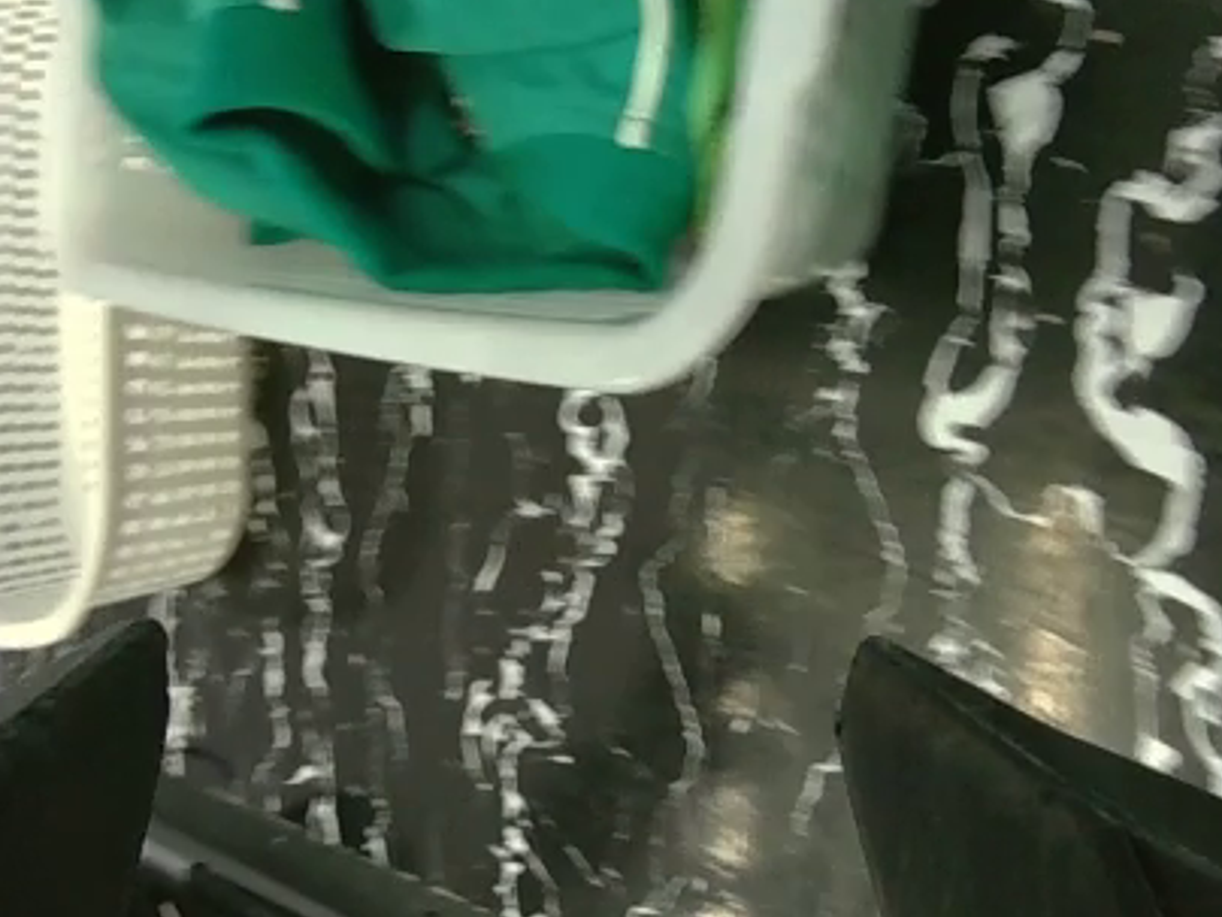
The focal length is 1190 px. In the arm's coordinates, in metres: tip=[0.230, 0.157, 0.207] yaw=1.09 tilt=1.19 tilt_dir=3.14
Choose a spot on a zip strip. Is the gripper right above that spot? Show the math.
Zip strip: pixel (651, 62)
Where the gripper would land: (1124, 639)
Error right in the image ≈ -0.073 m
Error up in the image ≈ 0.142 m
Image right, in the arm's axes = (cos(yaw), sin(yaw)) = (cos(1.09), sin(1.09)) = (0.462, 0.887)
Image up, in the arm's axes = (-sin(yaw), cos(yaw)) = (-0.887, 0.462)
Move = error right · image right + error up · image up = -0.073 · (0.462, 0.887) + 0.142 · (-0.887, 0.462) = (-0.160, 0.001) m
New position = tip + move = (0.230, 0.157) + (-0.160, 0.001) = (0.070, 0.158) m
Length of the move = √((-0.160)² + 0.001²) = 0.160 m
Lined up (within 0.02 m)? 0.160 ≥ 0.02, so no
